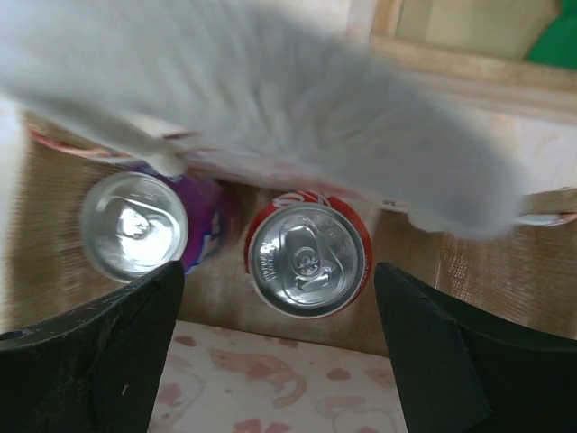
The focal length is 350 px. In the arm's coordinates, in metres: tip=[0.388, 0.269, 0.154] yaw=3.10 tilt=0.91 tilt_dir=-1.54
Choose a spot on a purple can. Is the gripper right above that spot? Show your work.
Purple can: pixel (145, 220)
Where the gripper would land: (283, 264)
Offset right in the image ≈ -0.067 m
Offset up in the image ≈ 0.019 m
Image right, in the arm's axes = (cos(yaw), sin(yaw)) = (cos(3.10), sin(3.10)) = (-0.999, 0.042)
Image up, in the arm's axes = (-sin(yaw), cos(yaw)) = (-0.042, -0.999)
Move = offset right * image right + offset up * image up = -0.067 * (-0.999, 0.042) + 0.019 * (-0.042, -0.999) = (0.066, -0.022) m
Goal = tip + move = (0.388, 0.269) + (0.066, -0.022) = (0.454, 0.247) m
Distance to move = sqrt(0.066^2 + (-0.022)^2) = 0.070 m
Lined up (within 0.02 m)? 0.070 >= 0.02, so no
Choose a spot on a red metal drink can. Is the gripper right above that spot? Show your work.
Red metal drink can: pixel (307, 247)
Where the gripper would land: (283, 264)
Offset right in the image ≈ 0.012 m
Offset up in the image ≈ 0.007 m
Image right, in the arm's axes = (cos(yaw), sin(yaw)) = (cos(3.10), sin(3.10)) = (-0.999, 0.042)
Image up, in the arm's axes = (-sin(yaw), cos(yaw)) = (-0.042, -0.999)
Move = offset right * image right + offset up * image up = 0.012 * (-0.999, 0.042) + 0.007 * (-0.042, -0.999) = (-0.012, -0.006) m
Goal = tip + move = (0.388, 0.269) + (-0.012, -0.006) = (0.376, 0.263) m
Distance to move = sqrt((-0.012)^2 + (-0.006)^2) = 0.013 m
Lined up (within 0.02 m)? 0.013 < 0.02, so yes
